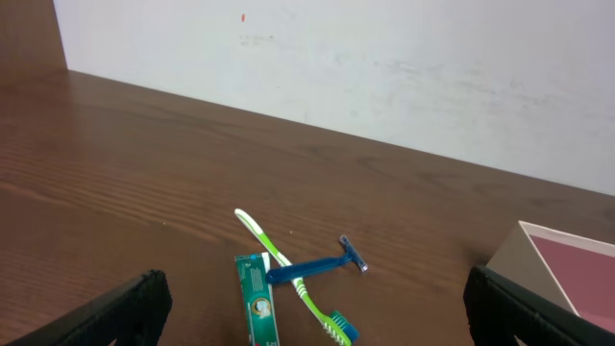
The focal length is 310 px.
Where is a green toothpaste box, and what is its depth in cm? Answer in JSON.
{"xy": [253, 263], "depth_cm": 29.3}
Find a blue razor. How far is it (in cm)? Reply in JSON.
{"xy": [281, 275], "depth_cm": 28.3}
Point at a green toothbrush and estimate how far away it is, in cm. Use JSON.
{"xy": [330, 322], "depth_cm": 25.9}
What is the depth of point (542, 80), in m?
0.521
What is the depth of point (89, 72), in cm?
63.0
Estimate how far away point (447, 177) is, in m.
0.546
